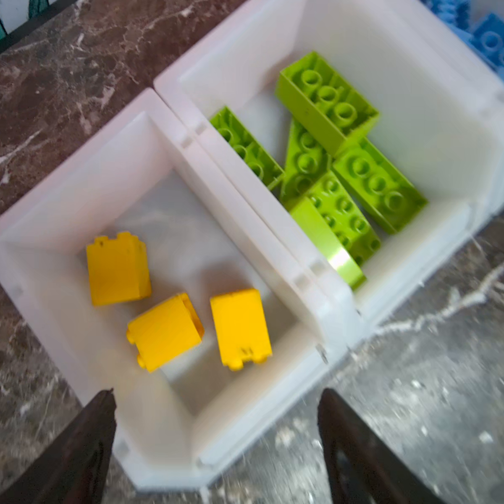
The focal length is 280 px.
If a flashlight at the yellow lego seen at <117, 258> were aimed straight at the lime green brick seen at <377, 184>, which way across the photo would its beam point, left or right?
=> right
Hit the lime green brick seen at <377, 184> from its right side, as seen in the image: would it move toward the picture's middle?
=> yes
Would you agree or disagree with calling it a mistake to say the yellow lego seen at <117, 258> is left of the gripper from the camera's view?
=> disagree
